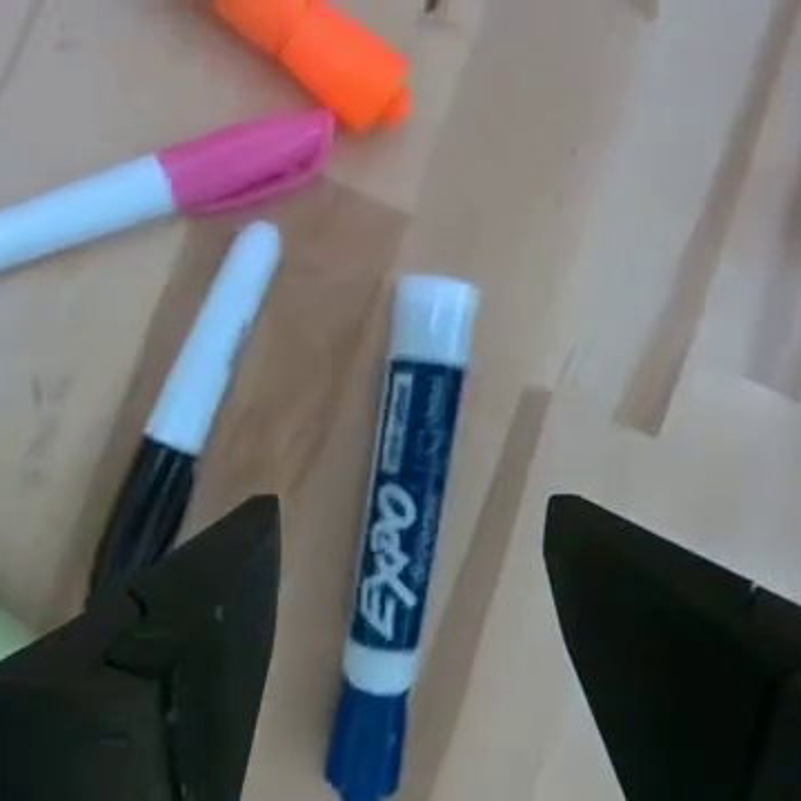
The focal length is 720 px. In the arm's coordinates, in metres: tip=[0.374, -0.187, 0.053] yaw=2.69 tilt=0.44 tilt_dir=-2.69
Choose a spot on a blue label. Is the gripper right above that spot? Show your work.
Blue label: pixel (417, 419)
Going straight down, the gripper lands at: (324, 489)
Offset right in the image ≈ 0.017 m
Offset up in the image ≈ 0.016 m
Image right, in the arm's axes = (cos(yaw), sin(yaw)) = (cos(2.69), sin(2.69)) = (-0.900, 0.436)
Image up, in the arm's axes = (-sin(yaw), cos(yaw)) = (-0.436, -0.900)
Move = offset right · image right + offset up · image up = 0.017 · (-0.900, 0.436) + 0.016 · (-0.436, -0.900) = (-0.022, -0.007) m
New position = tip + move = (0.374, -0.187) + (-0.022, -0.007) = (0.352, -0.194) m
Distance to move = √((-0.022)² + (-0.007)²) = 0.023 m
Lined up (within 0.02 m)? 0.023 ≥ 0.02, so no
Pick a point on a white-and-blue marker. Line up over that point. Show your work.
White-and-blue marker: pixel (434, 301)
Going straight down, the gripper lands at: (324, 489)
Offset right in the image ≈ 0.021 m
Offset up in the image ≈ 0.042 m
Image right, in the arm's axes = (cos(yaw), sin(yaw)) = (cos(2.69), sin(2.69)) = (-0.900, 0.436)
Image up, in the arm's axes = (-sin(yaw), cos(yaw)) = (-0.436, -0.900)
Move = offset right · image right + offset up · image up = 0.021 · (-0.900, 0.436) + 0.042 · (-0.436, -0.900) = (-0.037, -0.029) m
New position = tip + move = (0.374, -0.187) + (-0.037, -0.029) = (0.337, -0.216) m
Distance to move = √((-0.037)² + (-0.029)²) = 0.047 m
Lined up before moving (within 0.02 m)? 0.047 ≥ 0.02, so no
